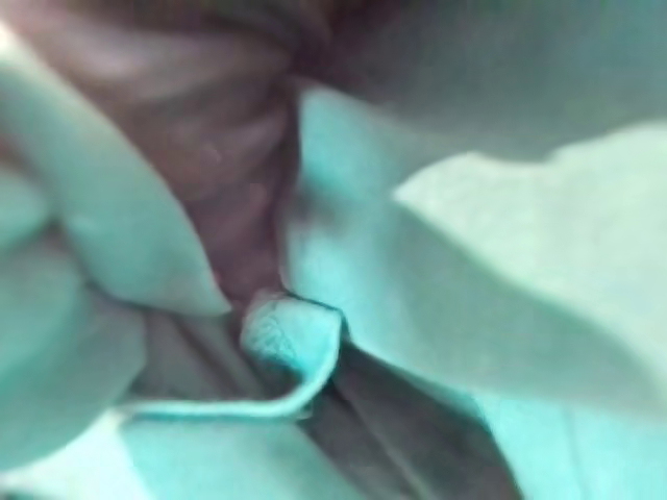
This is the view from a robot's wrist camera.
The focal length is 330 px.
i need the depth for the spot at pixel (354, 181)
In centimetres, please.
Depth: 8 cm.
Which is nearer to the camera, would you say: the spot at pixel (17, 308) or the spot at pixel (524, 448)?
The spot at pixel (524, 448) is nearer.
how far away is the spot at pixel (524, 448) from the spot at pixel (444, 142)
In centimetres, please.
About 6 cm apart.
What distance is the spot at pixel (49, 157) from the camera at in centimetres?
Depth: 6 cm.
